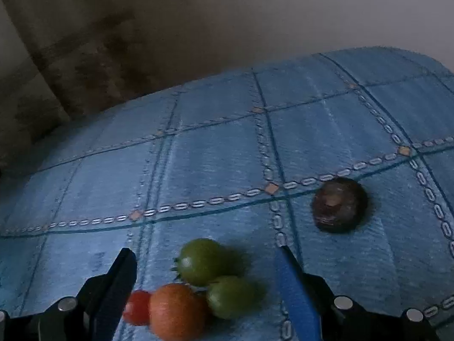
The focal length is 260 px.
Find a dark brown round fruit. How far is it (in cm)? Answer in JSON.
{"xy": [340, 201], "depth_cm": 15.6}
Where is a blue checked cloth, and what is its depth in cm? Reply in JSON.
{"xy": [227, 157], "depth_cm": 25.6}
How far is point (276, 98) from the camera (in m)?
0.309
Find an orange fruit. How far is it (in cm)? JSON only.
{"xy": [177, 315], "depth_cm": 13.0}
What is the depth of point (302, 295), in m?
0.080
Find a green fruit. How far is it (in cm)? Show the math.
Location: (201, 263)
Endpoints: (178, 275), (223, 247)
Size in pixels = √((223 - 178)² + (275 - 247)²) = 53 px
Real size ≈ 3.4 cm
Depth = focal length · real size / size in pixels = 260 · 3.4 / 53 = 16.7 cm
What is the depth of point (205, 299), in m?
0.142
